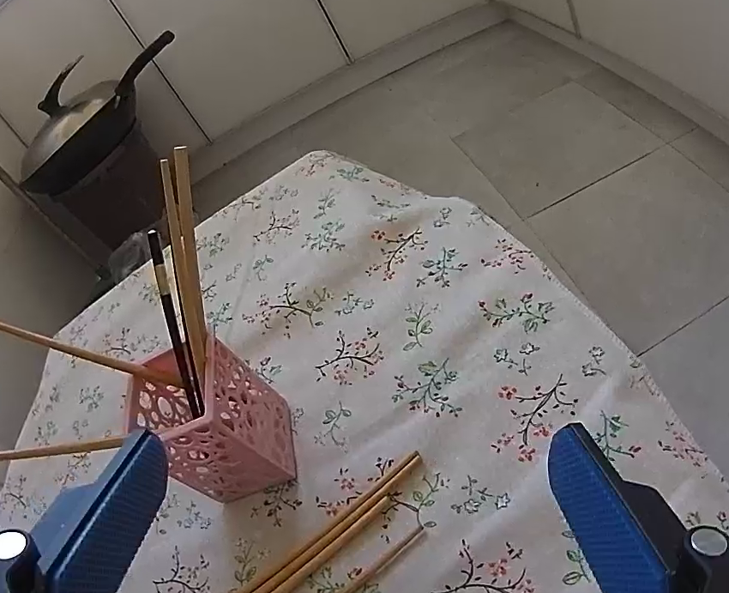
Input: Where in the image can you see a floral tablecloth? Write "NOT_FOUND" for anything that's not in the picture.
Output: column 454, row 327
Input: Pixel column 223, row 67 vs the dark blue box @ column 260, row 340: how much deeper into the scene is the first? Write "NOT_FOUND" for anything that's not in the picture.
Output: NOT_FOUND
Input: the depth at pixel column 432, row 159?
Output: roughly 982 mm
